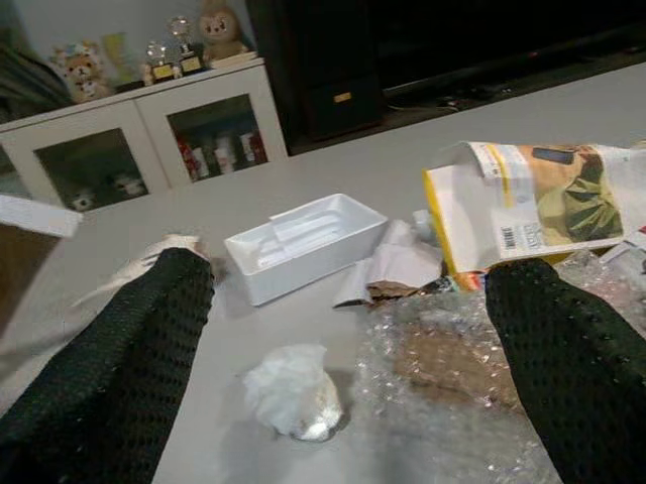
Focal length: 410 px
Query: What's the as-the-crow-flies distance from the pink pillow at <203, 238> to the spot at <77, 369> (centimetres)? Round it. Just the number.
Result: can't see any pink pillow
